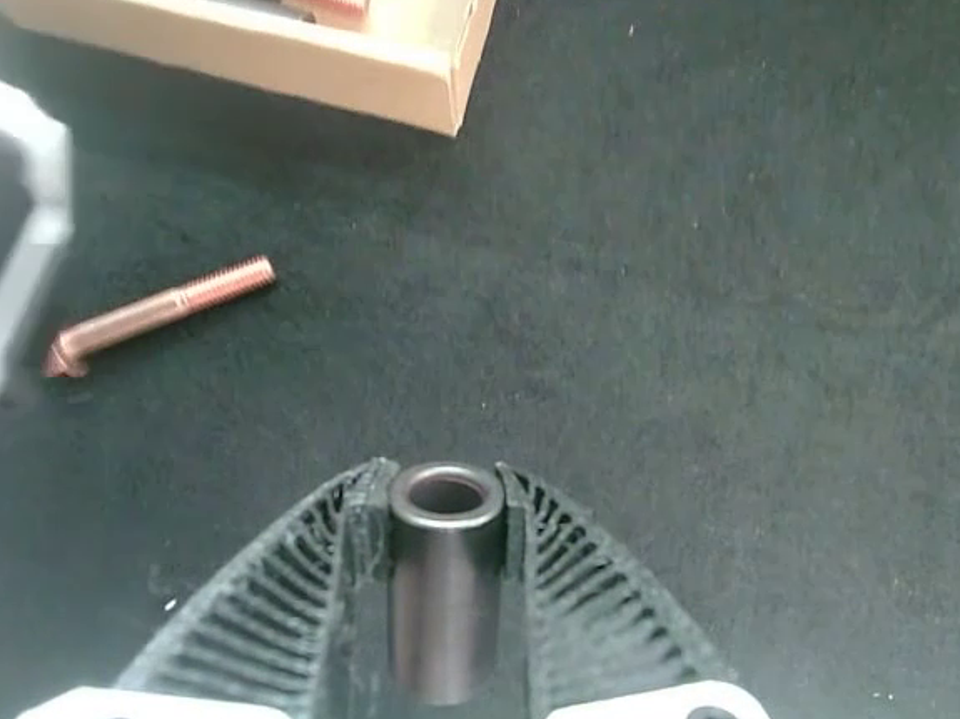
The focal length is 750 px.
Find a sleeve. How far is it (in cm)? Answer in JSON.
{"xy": [443, 561], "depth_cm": 11.8}
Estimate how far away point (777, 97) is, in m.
0.251
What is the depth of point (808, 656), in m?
0.231
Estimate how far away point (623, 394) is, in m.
0.240
